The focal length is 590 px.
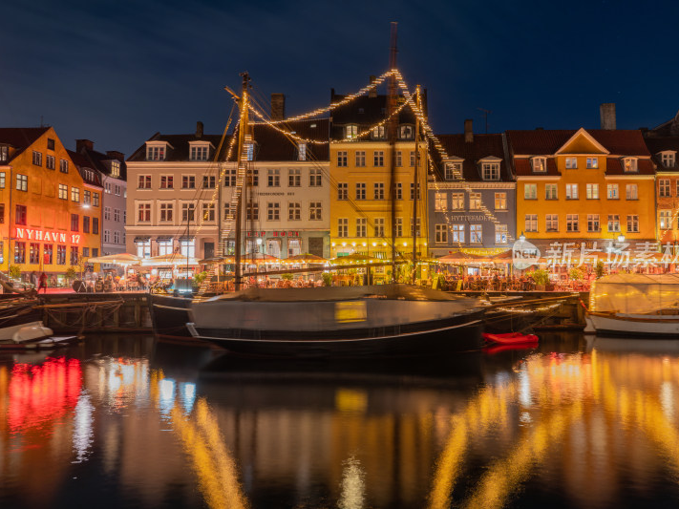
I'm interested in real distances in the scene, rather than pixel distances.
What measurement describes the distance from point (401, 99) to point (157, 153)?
25938mm

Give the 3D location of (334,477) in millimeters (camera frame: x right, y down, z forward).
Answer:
(-83, 3902, 10360)

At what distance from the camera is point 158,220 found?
5197 cm

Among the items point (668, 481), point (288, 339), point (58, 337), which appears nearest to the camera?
point (668, 481)

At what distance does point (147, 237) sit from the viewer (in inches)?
2034

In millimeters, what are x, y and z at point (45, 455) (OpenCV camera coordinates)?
(-5814, 3983, 11750)

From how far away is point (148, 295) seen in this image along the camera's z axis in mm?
31135

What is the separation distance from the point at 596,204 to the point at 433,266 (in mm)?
17009

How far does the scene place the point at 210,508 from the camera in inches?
357

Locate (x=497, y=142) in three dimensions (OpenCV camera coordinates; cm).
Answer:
(1440, -1021, 5416)

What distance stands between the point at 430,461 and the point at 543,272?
1077 inches

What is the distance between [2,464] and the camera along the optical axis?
1125 cm

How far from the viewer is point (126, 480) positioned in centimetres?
1030

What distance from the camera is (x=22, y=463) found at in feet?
37.1

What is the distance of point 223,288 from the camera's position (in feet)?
111

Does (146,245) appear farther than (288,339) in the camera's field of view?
Yes

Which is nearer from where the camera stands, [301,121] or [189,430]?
[189,430]

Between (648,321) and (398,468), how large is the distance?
25.5 m

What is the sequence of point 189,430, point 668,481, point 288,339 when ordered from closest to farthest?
point 668,481 < point 189,430 < point 288,339

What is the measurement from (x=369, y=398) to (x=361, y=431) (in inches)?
139

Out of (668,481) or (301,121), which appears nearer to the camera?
(668,481)

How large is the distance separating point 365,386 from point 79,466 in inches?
379

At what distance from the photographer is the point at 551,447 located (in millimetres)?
11975
